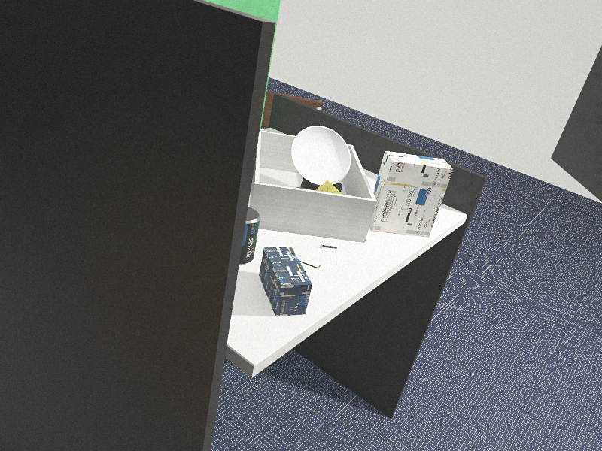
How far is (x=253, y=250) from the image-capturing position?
1076 mm

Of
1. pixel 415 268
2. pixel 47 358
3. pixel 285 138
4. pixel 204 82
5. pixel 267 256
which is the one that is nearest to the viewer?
pixel 204 82

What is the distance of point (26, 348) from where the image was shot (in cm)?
116.8

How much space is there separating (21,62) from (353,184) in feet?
2.92

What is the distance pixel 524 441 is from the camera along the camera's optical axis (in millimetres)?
2010

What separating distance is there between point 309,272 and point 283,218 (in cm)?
18.1

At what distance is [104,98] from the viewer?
68.8 cm

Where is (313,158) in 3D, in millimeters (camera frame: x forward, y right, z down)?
(1415, 35, -190)

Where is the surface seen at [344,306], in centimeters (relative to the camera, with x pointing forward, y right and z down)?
(104.0, 9.1, 17.0)

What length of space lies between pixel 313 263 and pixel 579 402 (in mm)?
1839

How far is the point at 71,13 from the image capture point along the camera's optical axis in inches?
26.88

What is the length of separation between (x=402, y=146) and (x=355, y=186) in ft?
1.04

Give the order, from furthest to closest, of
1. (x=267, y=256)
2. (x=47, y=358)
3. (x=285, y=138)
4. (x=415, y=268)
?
(x=415, y=268)
(x=285, y=138)
(x=47, y=358)
(x=267, y=256)

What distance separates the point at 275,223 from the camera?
4.022 ft

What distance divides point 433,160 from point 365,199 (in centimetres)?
23.5

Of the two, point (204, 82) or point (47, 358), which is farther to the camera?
point (47, 358)

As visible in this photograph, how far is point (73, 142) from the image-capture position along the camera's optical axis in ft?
2.54

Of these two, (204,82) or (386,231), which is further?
(386,231)

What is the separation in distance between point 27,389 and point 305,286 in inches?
32.39

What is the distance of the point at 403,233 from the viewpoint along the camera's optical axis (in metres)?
1.35

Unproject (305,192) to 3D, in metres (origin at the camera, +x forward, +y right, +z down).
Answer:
(1.189, 0.010, -0.080)

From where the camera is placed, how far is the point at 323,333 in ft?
6.83
